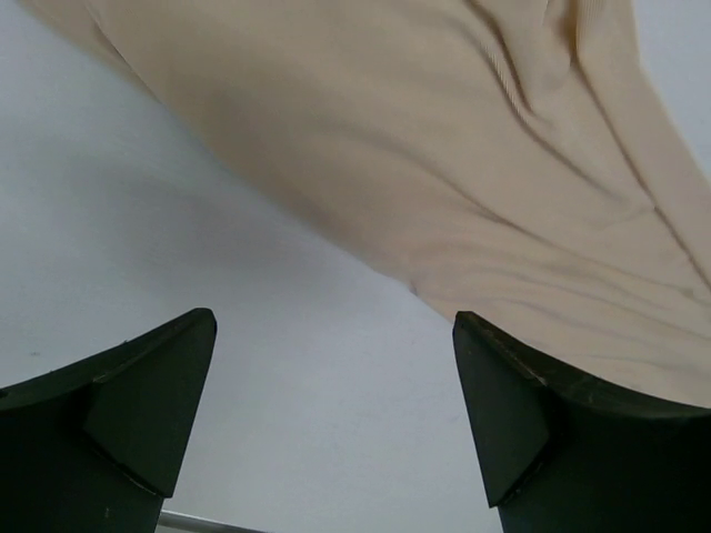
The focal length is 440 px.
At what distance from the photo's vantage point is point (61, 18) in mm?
178

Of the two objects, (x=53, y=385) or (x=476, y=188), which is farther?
(x=476, y=188)

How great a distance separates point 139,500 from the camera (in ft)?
0.329

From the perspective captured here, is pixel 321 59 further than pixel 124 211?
No

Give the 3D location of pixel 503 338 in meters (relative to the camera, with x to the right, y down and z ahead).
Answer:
(0.041, 0.018, 0.114)

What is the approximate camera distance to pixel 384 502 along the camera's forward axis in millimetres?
407

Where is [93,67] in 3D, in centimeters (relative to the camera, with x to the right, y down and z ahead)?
(-11.2, -9.0, 19.1)

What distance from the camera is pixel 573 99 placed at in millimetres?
225

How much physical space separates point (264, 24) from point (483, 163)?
5.12 inches

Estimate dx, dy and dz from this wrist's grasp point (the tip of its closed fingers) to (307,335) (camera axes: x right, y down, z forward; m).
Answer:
(-0.021, 0.026, 0.139)

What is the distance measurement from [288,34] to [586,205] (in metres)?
0.193

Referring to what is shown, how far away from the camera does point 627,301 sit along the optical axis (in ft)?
0.990

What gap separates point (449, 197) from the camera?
0.243m

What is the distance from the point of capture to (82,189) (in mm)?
220

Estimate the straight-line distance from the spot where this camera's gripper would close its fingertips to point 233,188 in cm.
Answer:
11.3

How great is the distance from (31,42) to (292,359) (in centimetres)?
21.7

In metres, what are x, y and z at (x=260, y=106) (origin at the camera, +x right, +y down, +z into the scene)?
(-0.041, -0.078, 0.207)

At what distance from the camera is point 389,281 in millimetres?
272

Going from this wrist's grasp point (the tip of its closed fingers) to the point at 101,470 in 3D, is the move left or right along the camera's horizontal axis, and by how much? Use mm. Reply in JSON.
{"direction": "left", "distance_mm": 43}

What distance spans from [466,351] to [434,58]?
0.145m

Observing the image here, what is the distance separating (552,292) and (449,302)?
71 mm

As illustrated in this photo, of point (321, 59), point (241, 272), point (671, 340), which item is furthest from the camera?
point (671, 340)

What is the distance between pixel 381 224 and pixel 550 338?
0.161 meters

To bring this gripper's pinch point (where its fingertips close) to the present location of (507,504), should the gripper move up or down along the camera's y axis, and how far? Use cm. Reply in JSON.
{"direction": "down", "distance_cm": 3.7}

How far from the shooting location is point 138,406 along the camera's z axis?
99 mm

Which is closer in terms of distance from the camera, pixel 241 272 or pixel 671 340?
pixel 241 272

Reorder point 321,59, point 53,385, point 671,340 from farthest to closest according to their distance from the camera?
point 671,340 → point 321,59 → point 53,385
